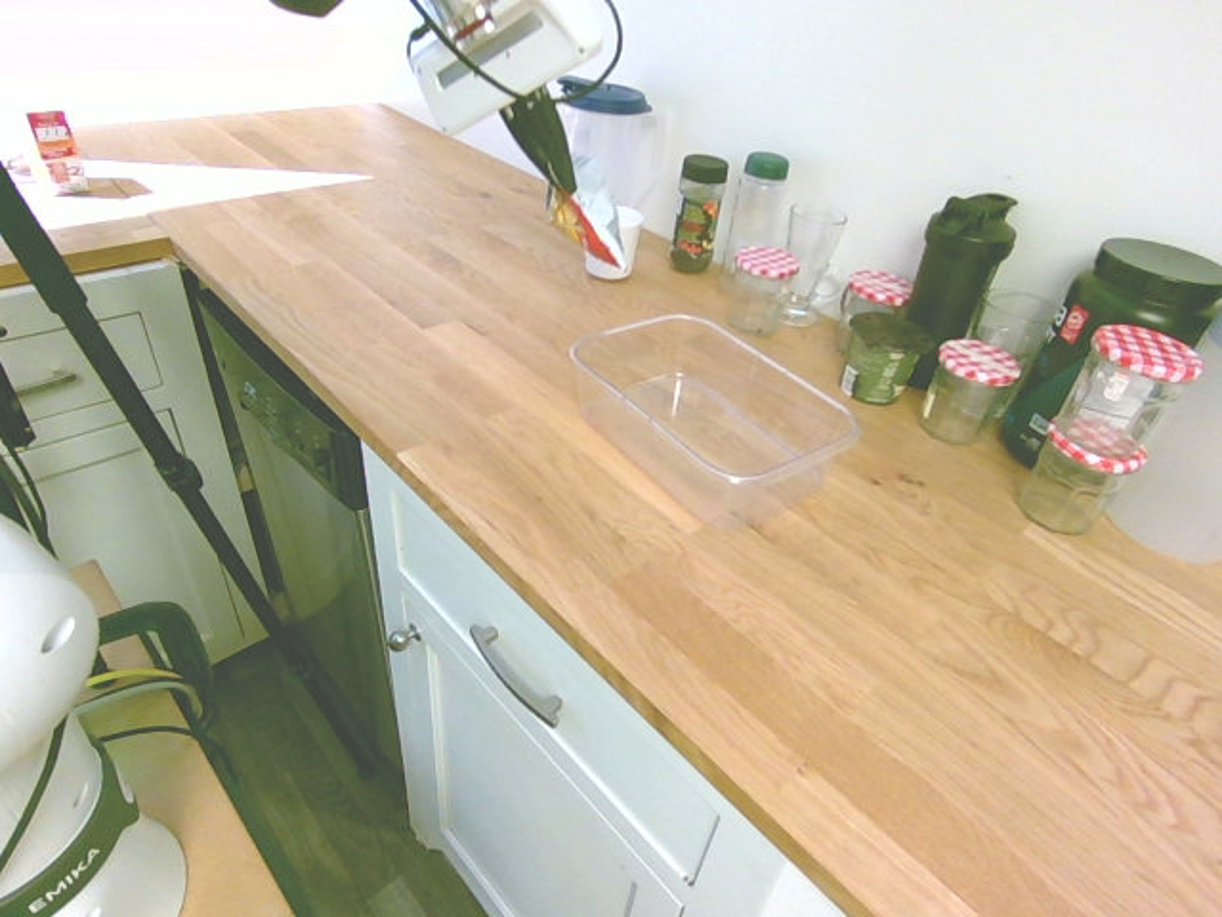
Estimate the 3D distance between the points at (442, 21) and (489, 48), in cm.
4.6
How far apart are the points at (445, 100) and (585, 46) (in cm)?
16.9
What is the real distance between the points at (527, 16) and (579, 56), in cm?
5.6
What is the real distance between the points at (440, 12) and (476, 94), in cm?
7.9
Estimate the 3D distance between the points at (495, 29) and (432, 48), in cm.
7.8
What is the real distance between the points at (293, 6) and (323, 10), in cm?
2.6
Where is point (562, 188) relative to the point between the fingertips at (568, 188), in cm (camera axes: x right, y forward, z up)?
-0.5, -1.1, -0.4
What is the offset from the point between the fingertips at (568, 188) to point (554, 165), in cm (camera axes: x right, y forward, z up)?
-1.2, -2.4, 1.4
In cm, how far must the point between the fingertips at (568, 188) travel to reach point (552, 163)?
3.2
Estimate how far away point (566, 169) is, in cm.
73.3
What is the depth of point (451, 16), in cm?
63.8
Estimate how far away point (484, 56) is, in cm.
67.9
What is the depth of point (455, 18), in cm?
63.9
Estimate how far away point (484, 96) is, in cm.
70.3
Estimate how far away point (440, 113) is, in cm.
74.0
